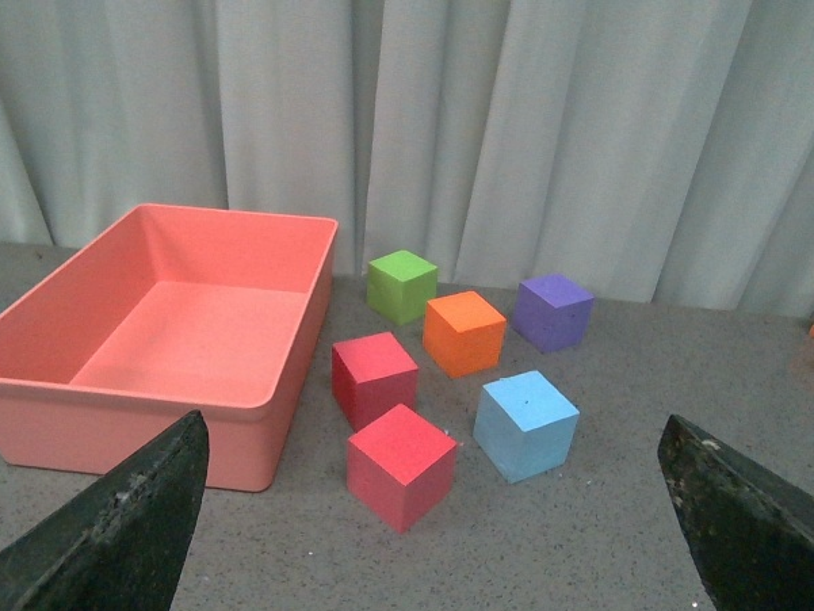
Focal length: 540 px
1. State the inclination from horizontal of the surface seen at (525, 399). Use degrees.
1°
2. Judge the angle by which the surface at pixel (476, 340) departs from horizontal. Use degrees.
89°
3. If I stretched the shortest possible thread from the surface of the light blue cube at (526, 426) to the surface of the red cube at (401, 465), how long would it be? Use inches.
2.0 in
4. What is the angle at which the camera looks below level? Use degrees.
30°
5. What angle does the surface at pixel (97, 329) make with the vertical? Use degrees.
3°
